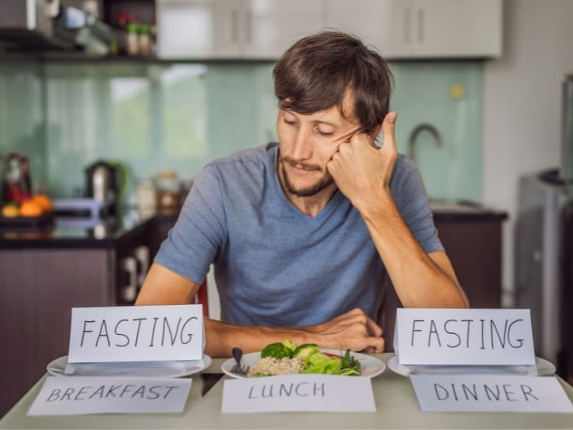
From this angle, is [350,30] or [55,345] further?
[350,30]

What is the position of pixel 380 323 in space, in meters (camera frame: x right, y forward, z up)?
(0.23, 1.92, -0.26)

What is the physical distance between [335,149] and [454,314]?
547 millimetres

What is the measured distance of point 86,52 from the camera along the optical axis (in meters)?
3.65

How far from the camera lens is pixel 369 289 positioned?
5.93ft

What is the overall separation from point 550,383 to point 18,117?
9.93 ft

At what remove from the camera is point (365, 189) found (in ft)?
5.25

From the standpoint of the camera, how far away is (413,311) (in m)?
1.19

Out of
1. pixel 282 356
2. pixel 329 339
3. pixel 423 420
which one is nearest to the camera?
pixel 423 420

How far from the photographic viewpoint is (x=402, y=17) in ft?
12.4

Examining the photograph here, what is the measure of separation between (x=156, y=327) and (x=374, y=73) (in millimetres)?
746

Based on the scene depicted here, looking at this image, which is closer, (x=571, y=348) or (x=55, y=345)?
(x=55, y=345)

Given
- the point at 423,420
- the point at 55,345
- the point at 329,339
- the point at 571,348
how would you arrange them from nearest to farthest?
the point at 423,420 → the point at 329,339 → the point at 55,345 → the point at 571,348

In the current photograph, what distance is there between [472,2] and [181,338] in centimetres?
304

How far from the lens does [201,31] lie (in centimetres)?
380

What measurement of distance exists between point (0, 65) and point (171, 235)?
6.89ft

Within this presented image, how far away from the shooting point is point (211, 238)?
5.49ft

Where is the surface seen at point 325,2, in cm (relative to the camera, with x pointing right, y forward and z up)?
(18, 376, 100)

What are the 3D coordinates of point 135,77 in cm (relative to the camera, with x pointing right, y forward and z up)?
(-77, 409, 70)

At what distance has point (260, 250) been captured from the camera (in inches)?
67.8

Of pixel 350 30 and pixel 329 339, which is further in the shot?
pixel 350 30

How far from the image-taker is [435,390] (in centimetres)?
108

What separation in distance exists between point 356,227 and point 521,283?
2.49m
